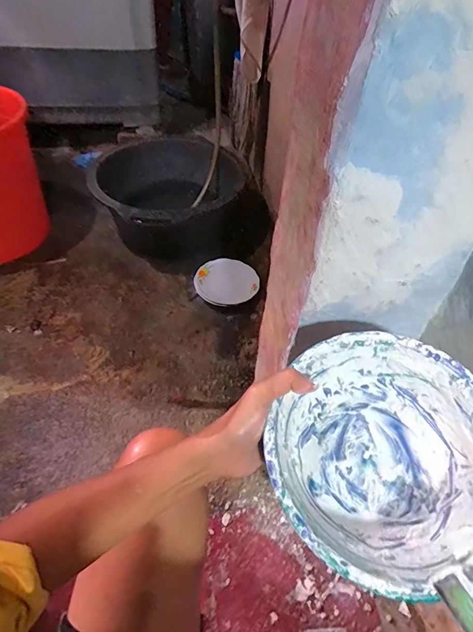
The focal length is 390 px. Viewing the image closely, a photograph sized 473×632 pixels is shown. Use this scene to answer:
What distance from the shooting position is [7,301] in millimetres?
1179

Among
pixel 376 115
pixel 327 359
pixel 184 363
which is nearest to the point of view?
pixel 376 115

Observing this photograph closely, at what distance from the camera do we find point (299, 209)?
0.401 m

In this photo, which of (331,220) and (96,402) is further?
(96,402)

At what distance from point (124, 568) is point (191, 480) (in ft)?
0.681

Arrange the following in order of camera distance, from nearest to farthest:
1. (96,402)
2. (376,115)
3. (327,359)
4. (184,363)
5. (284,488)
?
(376,115) → (284,488) → (327,359) → (96,402) → (184,363)

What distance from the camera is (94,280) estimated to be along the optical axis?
1.276 m

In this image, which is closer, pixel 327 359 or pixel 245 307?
pixel 327 359

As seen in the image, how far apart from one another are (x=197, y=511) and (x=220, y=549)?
1.227 ft

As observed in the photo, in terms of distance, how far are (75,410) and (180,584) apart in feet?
1.956

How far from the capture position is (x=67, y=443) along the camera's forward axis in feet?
2.999

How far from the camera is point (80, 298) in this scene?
48.72 inches

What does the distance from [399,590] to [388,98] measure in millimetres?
328

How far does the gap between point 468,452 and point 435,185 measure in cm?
23.2

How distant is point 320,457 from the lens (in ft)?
1.196

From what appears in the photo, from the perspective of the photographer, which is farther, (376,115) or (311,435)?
(311,435)

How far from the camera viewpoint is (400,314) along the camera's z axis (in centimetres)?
45.0

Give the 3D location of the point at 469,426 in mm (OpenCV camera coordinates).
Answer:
(206, 98, 336)

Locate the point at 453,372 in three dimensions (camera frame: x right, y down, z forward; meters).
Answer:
(0.194, 0.050, 0.339)

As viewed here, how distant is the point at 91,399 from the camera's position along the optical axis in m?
0.991

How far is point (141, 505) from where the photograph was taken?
336 millimetres

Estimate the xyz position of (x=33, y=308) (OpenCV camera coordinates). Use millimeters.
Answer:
(-601, -23, 1176)

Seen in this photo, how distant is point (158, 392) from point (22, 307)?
51.5 centimetres
